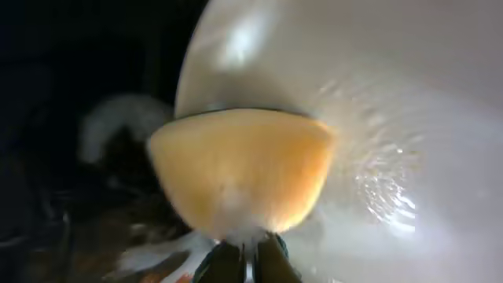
Relative to the hand, does the white plate at (385,66) fall on the left or right?

Should be right.

How far ahead, along the approach direction, is the white plate at (385,66) from the gripper fingers?

Estimated 0.022m.

Determine how far the end effector tips are from the sponge at (241,159).

roughly 0.031m

Per the end effector's camera, does it need to go up or down to point at the white plate at (385,66)?

It has to go up to point at the white plate at (385,66).

